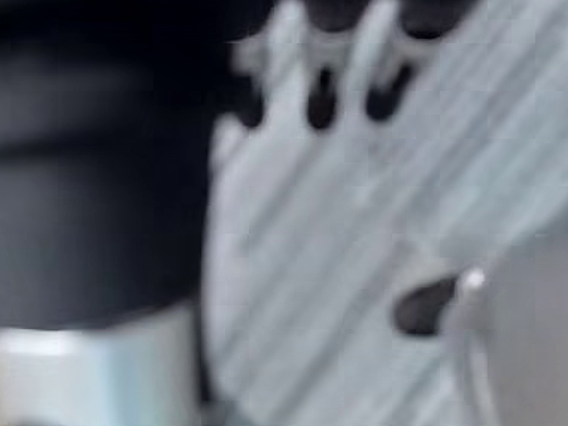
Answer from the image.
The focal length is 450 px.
Between the spot at <227, 310> and the spot at <549, 122>, how far is it? (in millimetres)

My estimate is 464mm.

Quick one: depth of the spot at <494, 137>? (in millimetres)

Somewhere near 560mm.

How far from the camera would you say the spot at <239, 416> is? (in millimetres)

Somewhere near 612mm.

Out of the spot at <169, 402> and the spot at <549, 122>, which is closer in?

It's the spot at <169, 402>.

What depth does the camera see the spot at <532, 125> at? (in millimetres)

549mm from the camera.

What's the range from the camera to the spot at <227, 310>? (in millimetres)

It's roughly 652mm from the lens.

